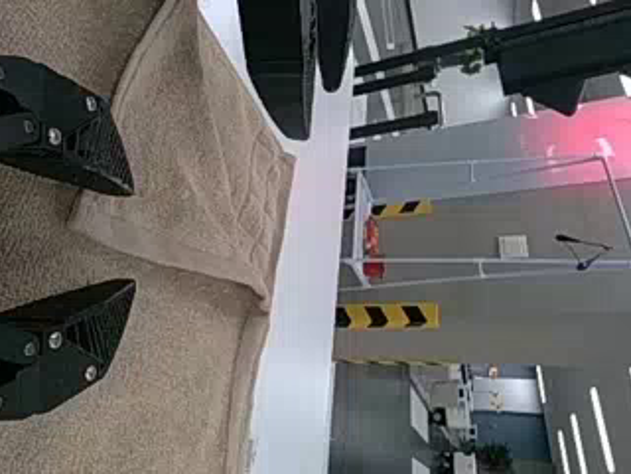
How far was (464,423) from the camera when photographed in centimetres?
854.8

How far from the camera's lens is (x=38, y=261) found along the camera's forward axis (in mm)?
170

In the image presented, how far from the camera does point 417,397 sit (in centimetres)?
679.0

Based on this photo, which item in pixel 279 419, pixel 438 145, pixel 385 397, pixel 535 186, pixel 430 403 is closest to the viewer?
pixel 279 419

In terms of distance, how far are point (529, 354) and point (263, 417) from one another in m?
2.41

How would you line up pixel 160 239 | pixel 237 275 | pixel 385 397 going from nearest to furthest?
pixel 160 239 < pixel 237 275 < pixel 385 397

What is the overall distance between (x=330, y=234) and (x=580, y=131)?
7.605 feet

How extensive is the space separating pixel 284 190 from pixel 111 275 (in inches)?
9.03

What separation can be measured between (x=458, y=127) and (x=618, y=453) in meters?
6.50

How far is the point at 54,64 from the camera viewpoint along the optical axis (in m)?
0.18

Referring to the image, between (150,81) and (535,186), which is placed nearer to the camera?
(150,81)

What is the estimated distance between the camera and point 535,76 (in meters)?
1.82

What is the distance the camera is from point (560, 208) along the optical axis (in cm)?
217.3

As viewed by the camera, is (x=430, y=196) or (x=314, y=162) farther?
(x=430, y=196)

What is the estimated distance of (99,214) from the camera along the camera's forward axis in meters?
0.20

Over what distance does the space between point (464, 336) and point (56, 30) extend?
7.619 feet

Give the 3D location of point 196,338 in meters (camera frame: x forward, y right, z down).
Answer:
(0.262, -0.075, 0.063)

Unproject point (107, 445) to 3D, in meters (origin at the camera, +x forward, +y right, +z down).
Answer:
(0.191, -0.097, 0.097)

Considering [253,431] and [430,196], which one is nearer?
[253,431]

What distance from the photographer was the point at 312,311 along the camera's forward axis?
0.48m

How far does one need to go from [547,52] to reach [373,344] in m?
1.66

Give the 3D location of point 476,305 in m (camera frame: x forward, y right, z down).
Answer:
(2.066, 0.747, 0.319)

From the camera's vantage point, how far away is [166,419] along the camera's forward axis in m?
0.23
